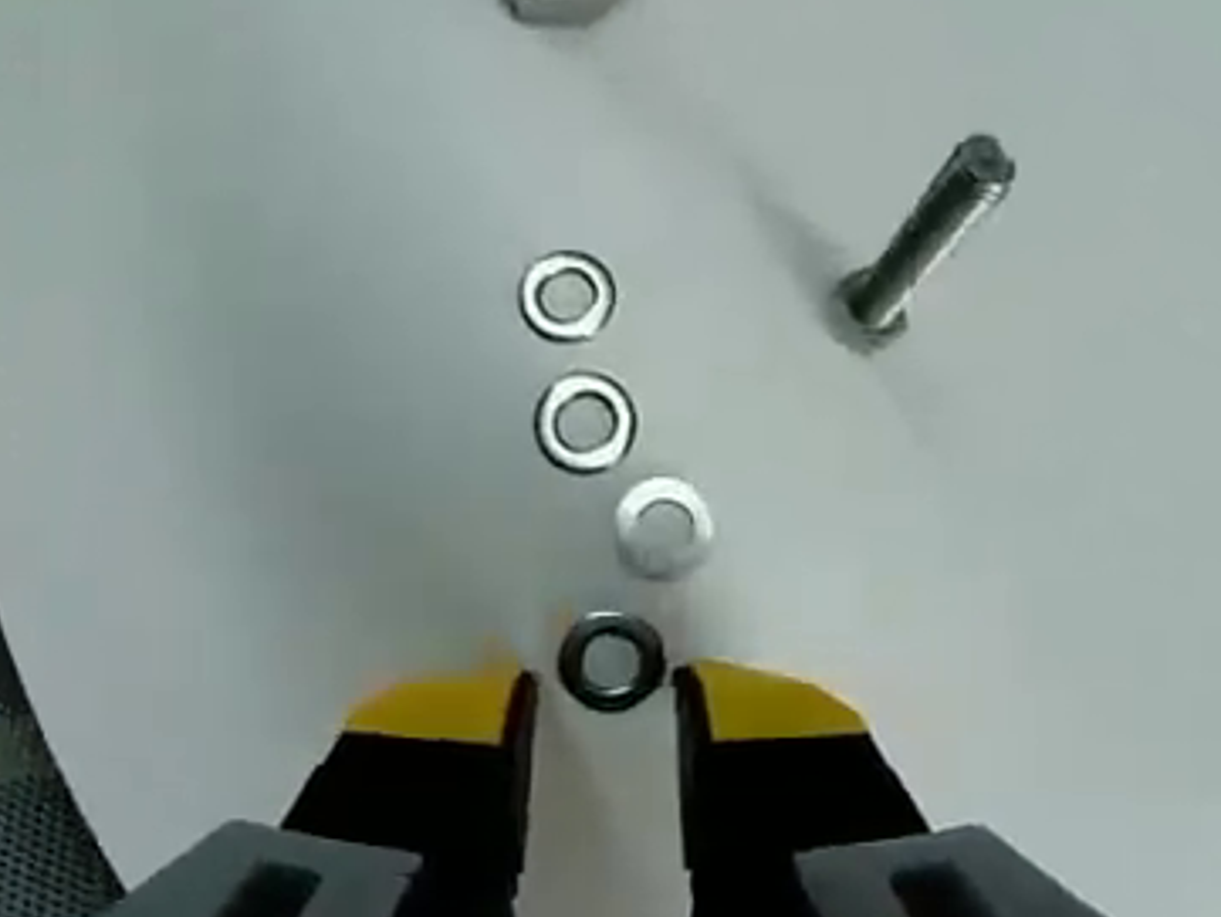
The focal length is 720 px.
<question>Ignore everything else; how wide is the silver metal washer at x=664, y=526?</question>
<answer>Looks like 0.7 inches.</answer>
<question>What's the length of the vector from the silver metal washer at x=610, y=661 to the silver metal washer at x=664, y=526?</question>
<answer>roughly 1.1 inches</answer>
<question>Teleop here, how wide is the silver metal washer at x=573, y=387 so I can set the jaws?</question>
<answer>0.7 inches</answer>
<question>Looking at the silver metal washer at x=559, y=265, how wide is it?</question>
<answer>Best guess: 0.7 inches.</answer>
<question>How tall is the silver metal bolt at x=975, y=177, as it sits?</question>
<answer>Its top is 2.4 inches up.</answer>
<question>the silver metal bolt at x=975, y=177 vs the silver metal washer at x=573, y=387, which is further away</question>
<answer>The silver metal washer is the farther one.</answer>
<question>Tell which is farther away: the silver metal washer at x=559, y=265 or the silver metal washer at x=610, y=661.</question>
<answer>The silver metal washer at x=559, y=265, I'd say.</answer>
